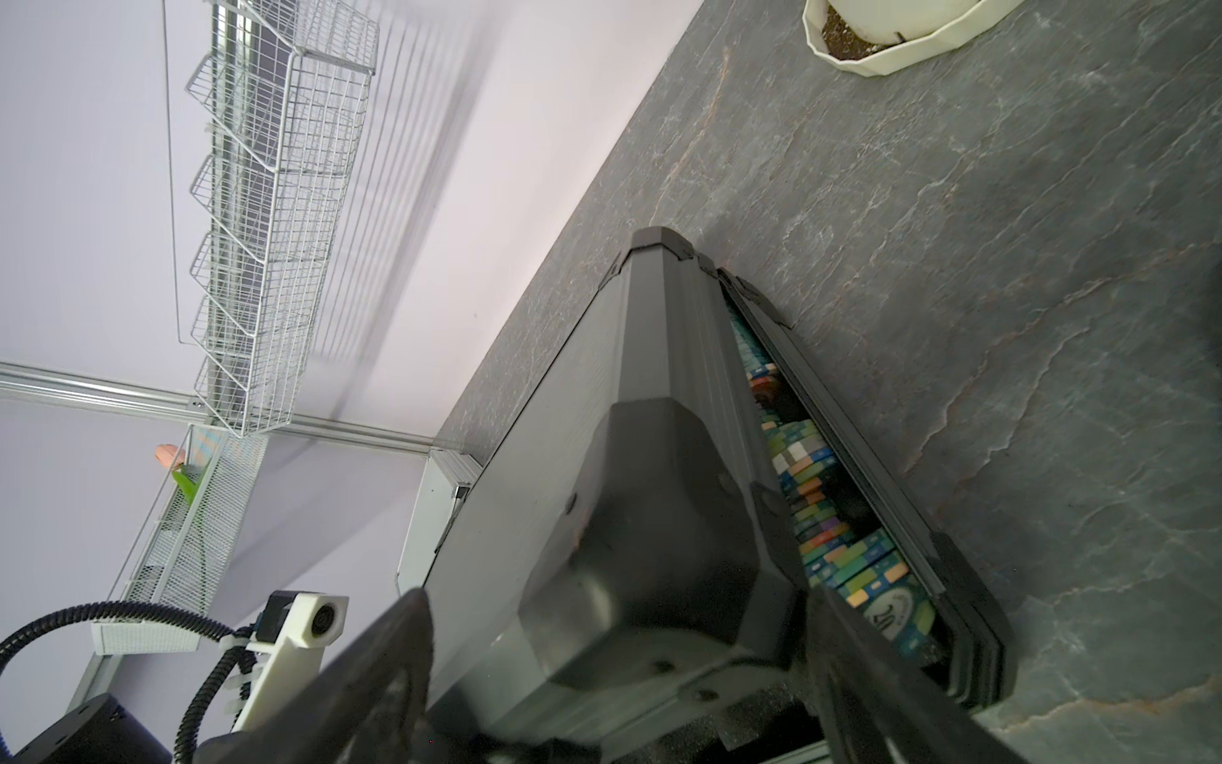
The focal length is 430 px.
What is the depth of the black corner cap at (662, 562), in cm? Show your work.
Physical span ≈ 4.2 cm
Opposite edges: (559, 516), (748, 600)
Apparent span = √((748 − 559)² + (600 − 516)²) = 207 px
Depth = focal length × physical span / apparent span = 430 × 4.2 / 207 = 8.7 cm
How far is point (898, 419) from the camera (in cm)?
20.4
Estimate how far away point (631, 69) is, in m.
0.50
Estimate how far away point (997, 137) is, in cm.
19.8
